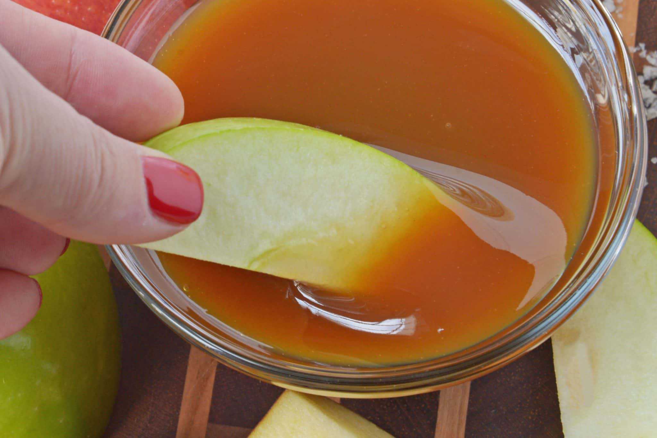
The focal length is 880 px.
Taking depth into account, the apple slice wedge at (295, 200) and the red nail polish at (173, 190) are 2.6 cm apart.
Straight-line distance, pixel (226, 229) to pixel (621, 222): 7.9 cm.
The camera sees the apple slice wedge at (295, 200) at a depth of 17.0 cm.
